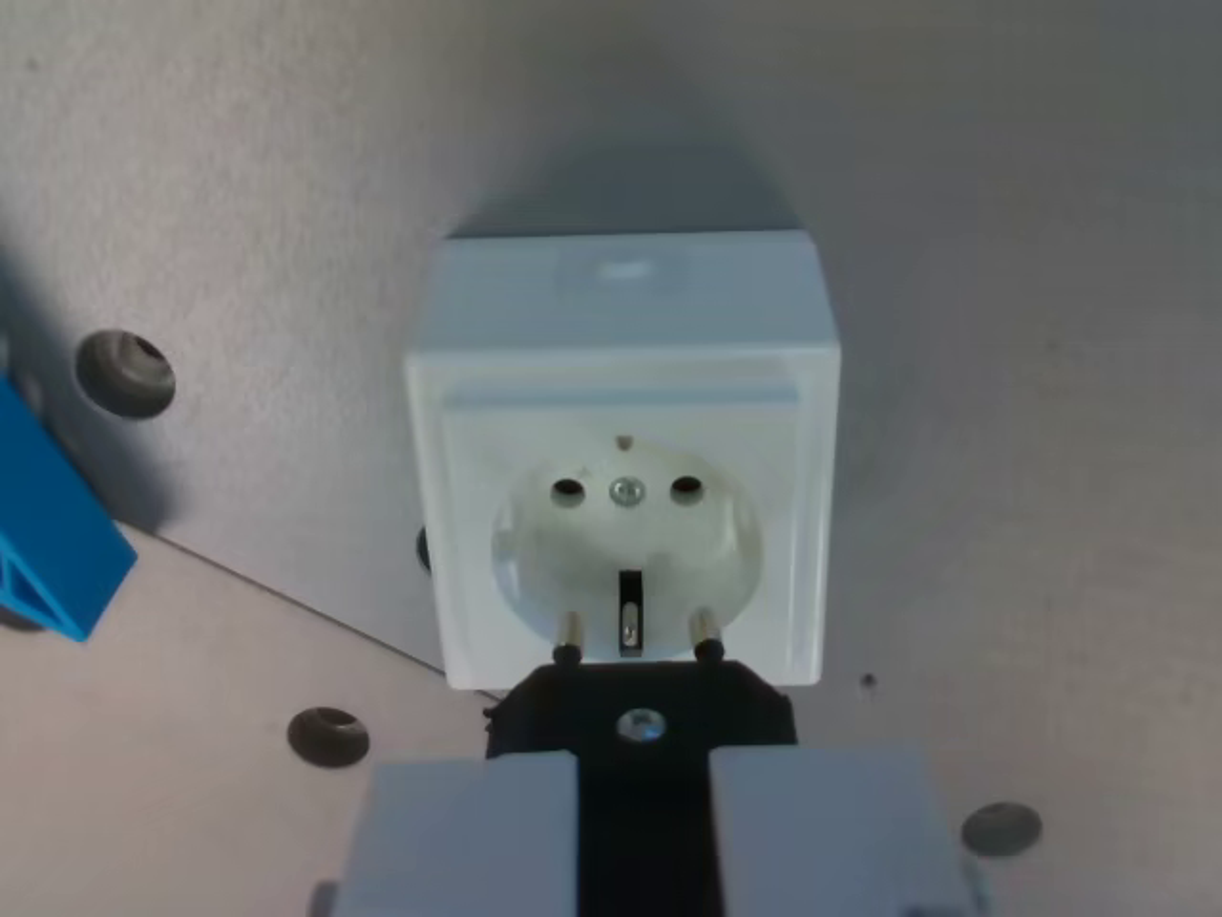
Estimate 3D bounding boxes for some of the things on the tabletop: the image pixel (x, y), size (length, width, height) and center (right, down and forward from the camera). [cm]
1. white power socket: [587, 411], [6.1, 6.0, 4.8], [0.3, -0.2, 18.8] cm

